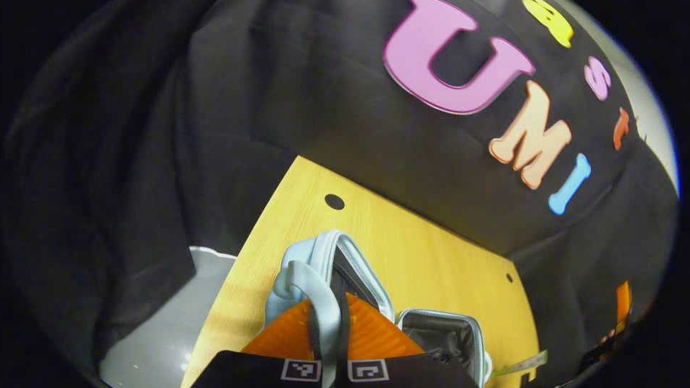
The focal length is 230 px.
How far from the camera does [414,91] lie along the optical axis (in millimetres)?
444

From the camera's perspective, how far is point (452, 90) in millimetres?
424

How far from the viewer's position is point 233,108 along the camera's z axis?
49.7cm

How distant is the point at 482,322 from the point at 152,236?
1053mm

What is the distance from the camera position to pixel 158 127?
41.5 cm

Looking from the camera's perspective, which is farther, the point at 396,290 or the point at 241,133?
the point at 241,133

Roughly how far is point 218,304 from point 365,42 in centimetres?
59.3

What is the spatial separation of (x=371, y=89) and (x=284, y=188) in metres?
0.321

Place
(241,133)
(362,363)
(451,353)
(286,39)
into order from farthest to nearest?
(241,133) > (286,39) > (451,353) > (362,363)

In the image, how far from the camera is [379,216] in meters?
0.600

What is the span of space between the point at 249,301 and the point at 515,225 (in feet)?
2.979

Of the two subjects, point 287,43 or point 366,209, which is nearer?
point 287,43

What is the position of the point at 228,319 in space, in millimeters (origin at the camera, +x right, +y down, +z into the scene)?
(-158, 193, 240)

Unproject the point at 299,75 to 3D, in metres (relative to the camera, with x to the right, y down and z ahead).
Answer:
(-0.098, -0.305, 0.449)

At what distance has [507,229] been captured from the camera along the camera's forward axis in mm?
725

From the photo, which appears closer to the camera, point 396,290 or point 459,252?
point 396,290

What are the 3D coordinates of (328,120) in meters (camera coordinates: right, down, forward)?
(-0.038, -0.201, 0.529)

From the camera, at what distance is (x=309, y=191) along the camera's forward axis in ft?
1.787

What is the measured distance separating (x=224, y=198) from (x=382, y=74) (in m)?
0.649

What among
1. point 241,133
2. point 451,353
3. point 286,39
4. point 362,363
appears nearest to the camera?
point 362,363

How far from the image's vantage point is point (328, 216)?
0.510 meters

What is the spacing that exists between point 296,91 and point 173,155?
0.410m

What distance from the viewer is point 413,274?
488mm
